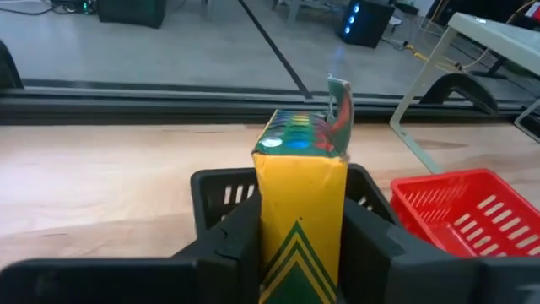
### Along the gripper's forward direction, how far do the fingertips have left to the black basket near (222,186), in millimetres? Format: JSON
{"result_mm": 45}

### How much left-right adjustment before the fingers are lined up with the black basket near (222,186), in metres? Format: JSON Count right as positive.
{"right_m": -0.04}

